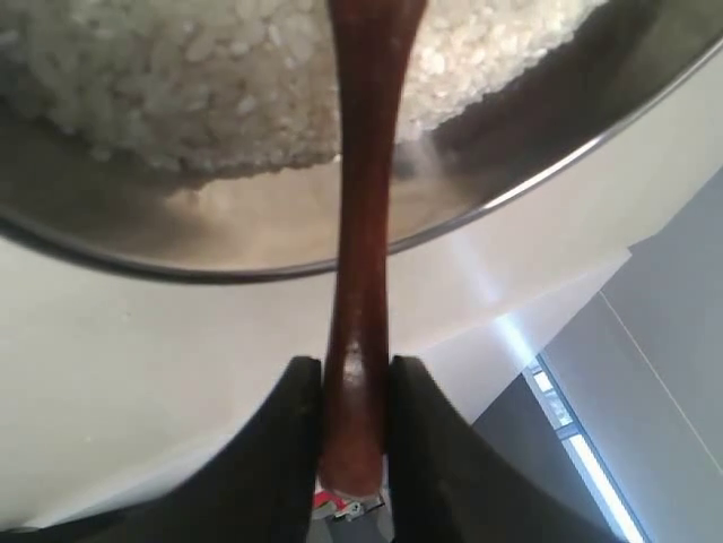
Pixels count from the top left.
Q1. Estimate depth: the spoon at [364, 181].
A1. The spoon at [364, 181] sits about 9.3cm away.

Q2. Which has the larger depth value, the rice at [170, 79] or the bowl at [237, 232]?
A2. The bowl, by depth.

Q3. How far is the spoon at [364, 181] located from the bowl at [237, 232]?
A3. I'd say 3.1cm.

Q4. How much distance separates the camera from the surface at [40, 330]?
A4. Approximately 22.0cm.

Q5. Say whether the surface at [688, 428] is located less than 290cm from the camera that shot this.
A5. yes

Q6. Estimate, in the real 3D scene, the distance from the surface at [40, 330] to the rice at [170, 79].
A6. The distance is about 17.4cm.

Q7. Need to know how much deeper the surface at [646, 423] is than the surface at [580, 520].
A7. 141.7cm more distance.

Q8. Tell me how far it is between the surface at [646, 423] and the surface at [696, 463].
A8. ~15.5cm

